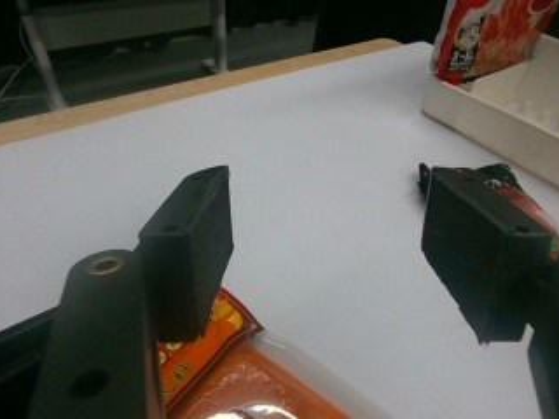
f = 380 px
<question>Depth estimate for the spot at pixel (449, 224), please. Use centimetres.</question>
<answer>9 centimeters</answer>
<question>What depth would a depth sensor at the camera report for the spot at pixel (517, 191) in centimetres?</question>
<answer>34 centimeters</answer>
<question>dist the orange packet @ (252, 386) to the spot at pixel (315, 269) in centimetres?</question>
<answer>10 centimeters</answer>
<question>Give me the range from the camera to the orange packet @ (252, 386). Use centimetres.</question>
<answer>19 centimeters</answer>
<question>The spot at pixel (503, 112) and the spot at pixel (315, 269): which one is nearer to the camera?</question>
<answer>the spot at pixel (315, 269)</answer>
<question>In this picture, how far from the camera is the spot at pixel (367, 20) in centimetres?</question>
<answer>139 centimeters</answer>
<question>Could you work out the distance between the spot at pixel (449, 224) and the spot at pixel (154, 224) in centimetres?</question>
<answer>7 centimeters</answer>
